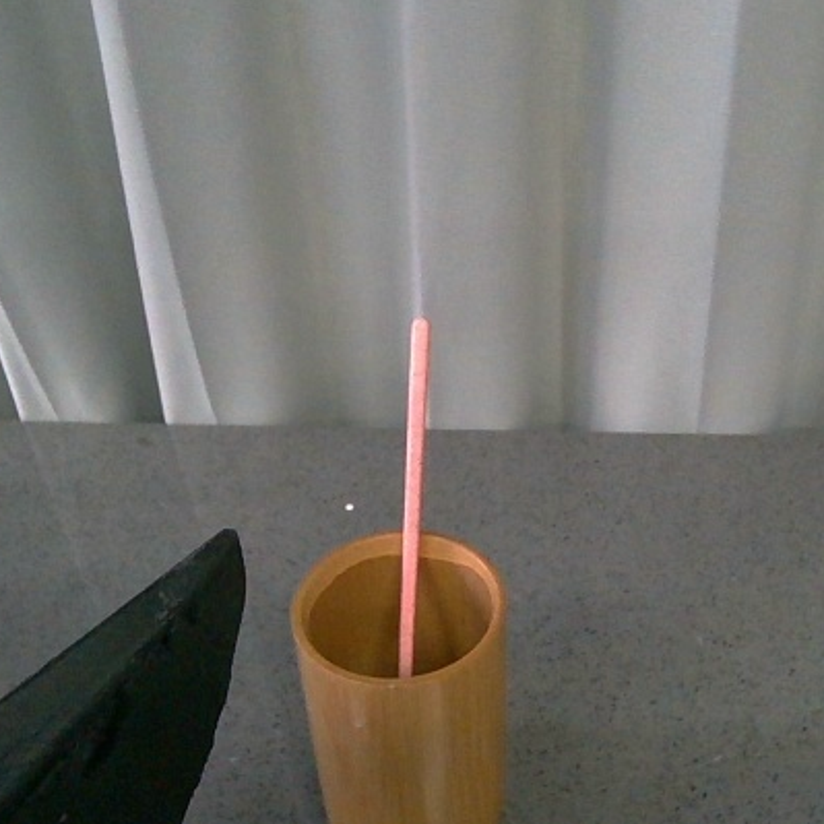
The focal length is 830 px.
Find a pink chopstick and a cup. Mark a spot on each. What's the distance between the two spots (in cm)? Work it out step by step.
Pink chopstick: pixel (418, 399), depth ≈ 33.8 cm
Cup: pixel (407, 750), depth ≈ 29.5 cm
Difference in the image plane ≈ 12.5 cm
Depth difference = 33.8 - 29.5 = 4.3 cm
Straight-line distance = sqrt(difference in the image plane^2 + depth difference^2) = sqrt(12.5^2 + 4.3^2) = 13.2 cm
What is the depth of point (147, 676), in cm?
7.7
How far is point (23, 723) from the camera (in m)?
0.07
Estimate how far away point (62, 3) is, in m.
0.53
